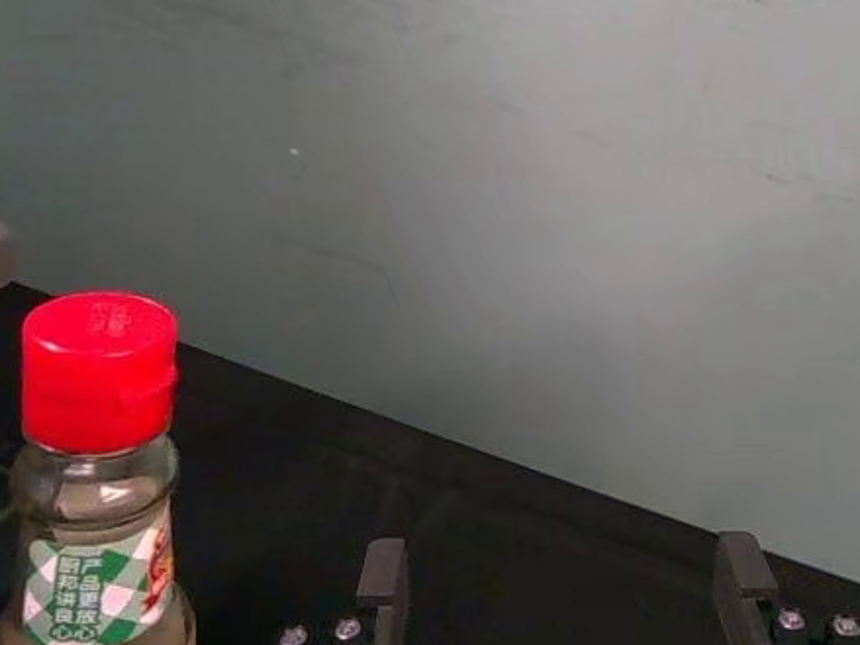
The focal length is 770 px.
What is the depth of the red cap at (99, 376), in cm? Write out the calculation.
Real size ~ 3.4 cm
Endpoints: (99, 293), (99, 451)
Size in pixels = 451 - 293 = 158 px
Depth = focal length * real size / size in pixels = 770 * 3.4 / 158 = 16.6 cm
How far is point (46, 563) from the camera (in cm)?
17.0
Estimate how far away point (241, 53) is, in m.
0.706
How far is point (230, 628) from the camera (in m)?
0.295
